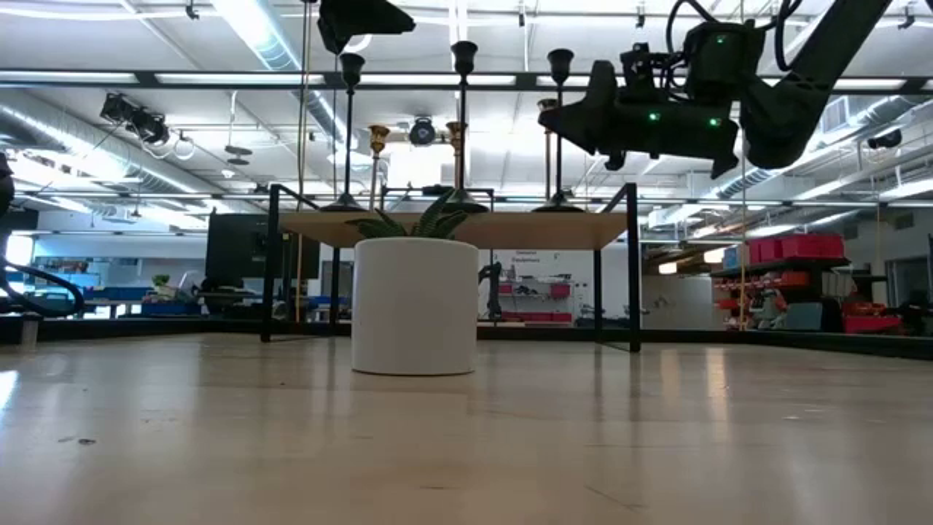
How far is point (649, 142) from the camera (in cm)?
50.4
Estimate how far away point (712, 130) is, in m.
0.480
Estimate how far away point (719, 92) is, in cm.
49.3
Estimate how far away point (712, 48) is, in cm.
48.6
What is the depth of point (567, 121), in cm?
55.2
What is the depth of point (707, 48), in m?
0.489
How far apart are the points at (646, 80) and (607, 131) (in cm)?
6.5
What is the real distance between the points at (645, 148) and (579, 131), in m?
0.073
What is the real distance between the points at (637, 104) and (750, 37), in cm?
12.4
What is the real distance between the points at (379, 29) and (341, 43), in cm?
7.3
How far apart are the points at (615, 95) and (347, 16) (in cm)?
26.8
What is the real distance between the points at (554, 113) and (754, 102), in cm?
20.4
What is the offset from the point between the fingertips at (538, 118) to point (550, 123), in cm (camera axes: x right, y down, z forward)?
1.1, 1.1, -1.8
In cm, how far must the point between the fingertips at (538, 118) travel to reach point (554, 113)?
2.5
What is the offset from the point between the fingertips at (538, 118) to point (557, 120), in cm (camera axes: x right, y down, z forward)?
1.9, 0.9, -2.4
